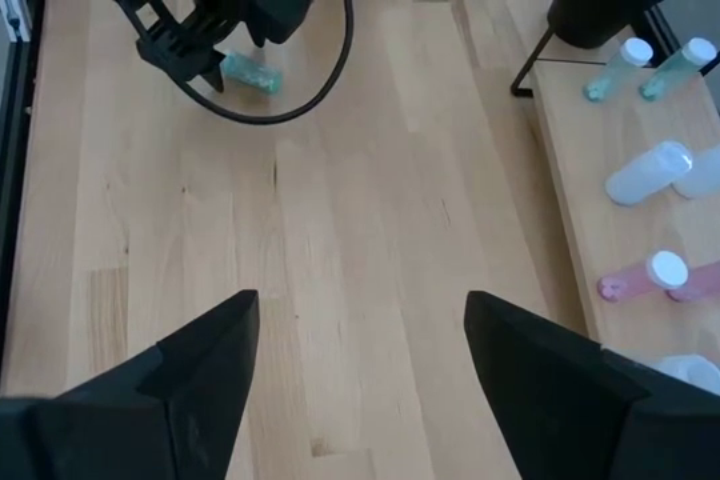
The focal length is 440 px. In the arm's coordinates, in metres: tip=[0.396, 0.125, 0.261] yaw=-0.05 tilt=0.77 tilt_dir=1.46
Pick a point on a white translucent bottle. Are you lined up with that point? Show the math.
White translucent bottle: pixel (632, 58)
Where the gripper would land if it went straight down: (316, 392)
Error right in the picture ≈ 0.279 m
Error up in the picture ≈ 0.279 m
Picture right, in the arm's axes = (cos(yaw), sin(yaw)) = (cos(-0.05), sin(-0.05)) = (0.999, -0.050)
Picture up, in the arm's axes = (-sin(yaw), cos(yaw)) = (0.050, 0.999)
Move = error right × picture right + error up × picture up = 0.279 × (0.999, -0.050) + 0.279 × (0.050, 0.999) = (0.293, 0.265) m
Target = tip + move = (0.396, 0.125) + (0.293, 0.265) = (0.689, 0.390) m
Length of the move = √(0.293² + 0.265²) = 0.395 m
Lined up (within 0.02 m)? 0.395 ≥ 0.02, so no
